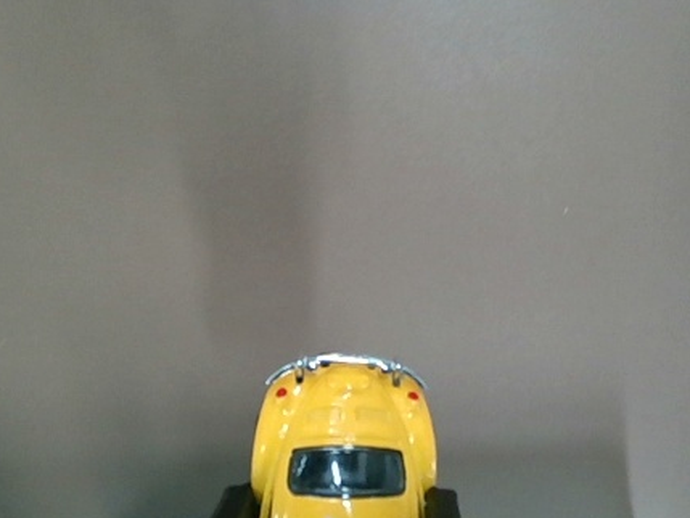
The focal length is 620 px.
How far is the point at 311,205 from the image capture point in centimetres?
29.1

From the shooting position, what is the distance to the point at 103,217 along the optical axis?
0.968 feet

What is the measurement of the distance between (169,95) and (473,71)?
5.36 inches

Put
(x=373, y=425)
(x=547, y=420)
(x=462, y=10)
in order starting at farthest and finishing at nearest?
1. (x=547, y=420)
2. (x=462, y=10)
3. (x=373, y=425)

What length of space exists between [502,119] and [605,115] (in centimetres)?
4.7

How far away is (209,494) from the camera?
0.311 meters

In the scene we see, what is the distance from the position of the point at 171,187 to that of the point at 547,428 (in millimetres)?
215

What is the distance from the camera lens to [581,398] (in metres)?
0.298

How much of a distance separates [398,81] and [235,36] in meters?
0.074

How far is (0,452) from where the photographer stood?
312mm

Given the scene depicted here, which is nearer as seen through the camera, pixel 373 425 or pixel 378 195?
pixel 373 425

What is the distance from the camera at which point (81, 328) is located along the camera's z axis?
30.2 cm

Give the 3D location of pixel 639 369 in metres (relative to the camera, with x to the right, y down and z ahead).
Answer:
(0.145, 0.054, 0.295)

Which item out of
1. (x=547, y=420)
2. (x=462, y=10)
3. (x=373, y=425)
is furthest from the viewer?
(x=547, y=420)

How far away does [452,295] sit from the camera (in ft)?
0.965

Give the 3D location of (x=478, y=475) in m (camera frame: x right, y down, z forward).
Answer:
(0.068, 0.110, 0.305)

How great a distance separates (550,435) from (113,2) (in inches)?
11.24

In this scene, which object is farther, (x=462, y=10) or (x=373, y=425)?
(x=462, y=10)

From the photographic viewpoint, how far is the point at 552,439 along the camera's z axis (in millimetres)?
302

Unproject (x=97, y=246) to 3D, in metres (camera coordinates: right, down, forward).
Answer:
(-0.115, -0.005, 0.297)

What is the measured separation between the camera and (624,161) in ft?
0.930

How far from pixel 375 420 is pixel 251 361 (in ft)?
0.544
